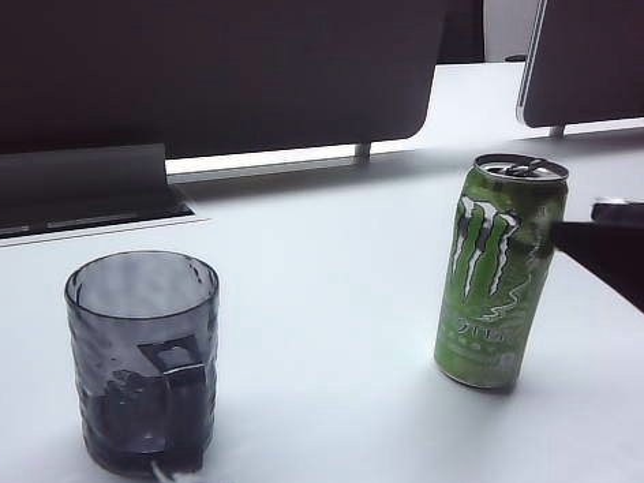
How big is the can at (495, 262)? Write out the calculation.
Actual size ≈ 14.7 cm
Edge pixels: (463, 382), (524, 155)
Size in pixels = √((524 − 463)² + (382 − 155)²) = 235 px
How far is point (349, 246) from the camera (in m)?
0.61
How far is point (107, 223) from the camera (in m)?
0.63
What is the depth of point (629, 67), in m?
1.03
